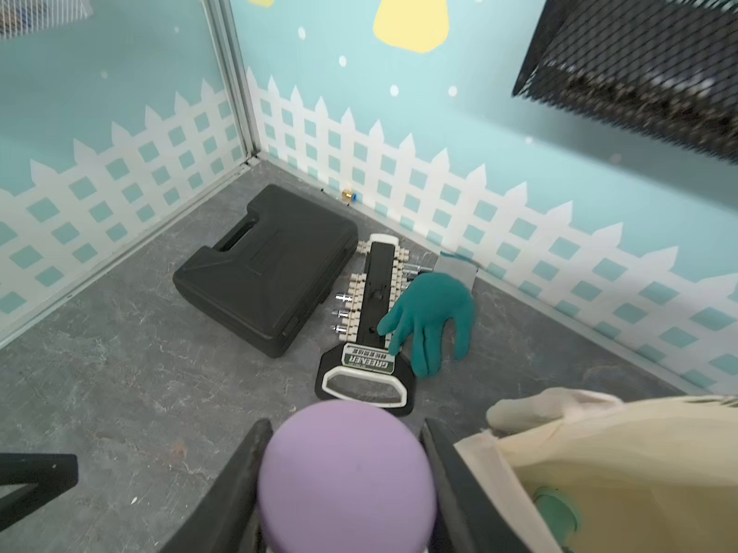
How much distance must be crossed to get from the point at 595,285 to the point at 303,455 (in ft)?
1.757

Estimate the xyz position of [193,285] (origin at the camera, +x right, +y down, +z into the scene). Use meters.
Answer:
(-0.245, 0.011, 0.415)

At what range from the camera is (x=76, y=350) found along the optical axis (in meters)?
0.416

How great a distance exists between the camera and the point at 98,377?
399mm

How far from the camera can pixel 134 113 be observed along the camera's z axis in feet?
1.631

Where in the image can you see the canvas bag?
[632, 479]

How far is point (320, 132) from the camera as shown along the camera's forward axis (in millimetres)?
601

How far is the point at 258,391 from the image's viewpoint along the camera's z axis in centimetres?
41.0

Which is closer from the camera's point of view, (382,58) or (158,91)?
(382,58)

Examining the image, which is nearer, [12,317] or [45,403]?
[45,403]

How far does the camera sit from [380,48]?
439 millimetres

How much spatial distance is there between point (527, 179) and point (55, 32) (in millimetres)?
660

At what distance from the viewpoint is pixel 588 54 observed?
19.9 cm

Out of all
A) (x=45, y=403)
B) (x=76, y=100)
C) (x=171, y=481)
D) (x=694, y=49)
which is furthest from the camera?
(x=76, y=100)

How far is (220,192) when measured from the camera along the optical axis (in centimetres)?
61.2

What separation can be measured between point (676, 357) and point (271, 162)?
80.0cm

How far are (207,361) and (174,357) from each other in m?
0.048

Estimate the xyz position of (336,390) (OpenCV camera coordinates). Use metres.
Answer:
(-0.045, 0.141, 0.417)
